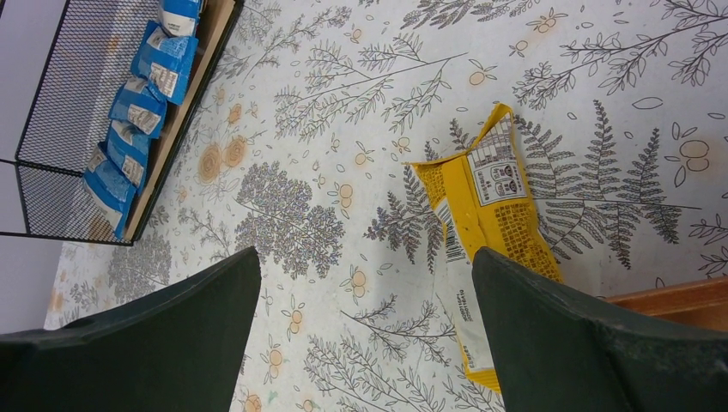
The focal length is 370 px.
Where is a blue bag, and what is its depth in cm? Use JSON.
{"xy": [140, 103], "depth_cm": 38.0}
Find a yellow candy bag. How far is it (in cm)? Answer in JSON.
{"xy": [476, 184], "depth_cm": 17.1}
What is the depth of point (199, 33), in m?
0.372
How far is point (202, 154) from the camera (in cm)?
37.2
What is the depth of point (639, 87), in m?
0.164
